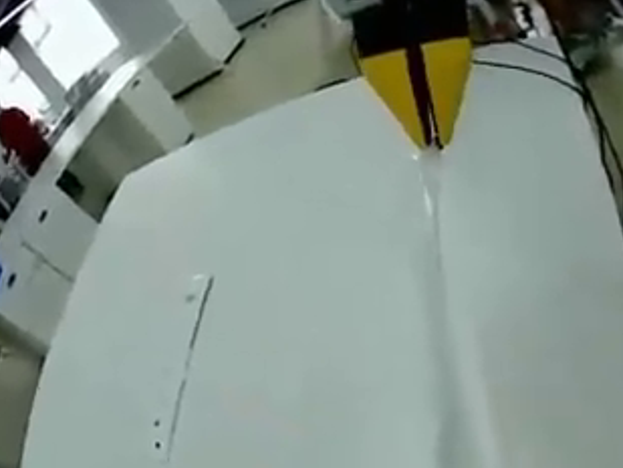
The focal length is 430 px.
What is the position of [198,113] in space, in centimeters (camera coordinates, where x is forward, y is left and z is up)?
(347.6, 100.1, 101.3)

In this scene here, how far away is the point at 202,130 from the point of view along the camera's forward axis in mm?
3153

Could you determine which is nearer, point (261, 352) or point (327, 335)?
point (327, 335)

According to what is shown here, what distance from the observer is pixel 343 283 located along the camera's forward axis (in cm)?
51.5

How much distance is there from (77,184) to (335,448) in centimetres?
367.2

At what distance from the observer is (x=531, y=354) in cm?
34.1

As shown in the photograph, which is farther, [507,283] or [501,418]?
[507,283]

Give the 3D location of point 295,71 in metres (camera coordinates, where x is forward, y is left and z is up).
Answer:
(2.962, 0.172, 1.165)

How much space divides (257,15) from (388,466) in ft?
16.81

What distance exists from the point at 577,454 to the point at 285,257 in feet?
1.45

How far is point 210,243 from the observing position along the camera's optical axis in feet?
2.40

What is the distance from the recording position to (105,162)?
118.46 inches

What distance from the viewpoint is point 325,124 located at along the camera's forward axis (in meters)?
0.78

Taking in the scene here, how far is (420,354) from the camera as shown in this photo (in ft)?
1.33

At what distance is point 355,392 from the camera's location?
0.42 meters

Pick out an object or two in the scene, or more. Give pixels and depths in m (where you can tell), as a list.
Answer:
- clear zip bag [436, 311]
- white desk [265, 372]: 0.497 m

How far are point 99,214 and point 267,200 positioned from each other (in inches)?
120.96
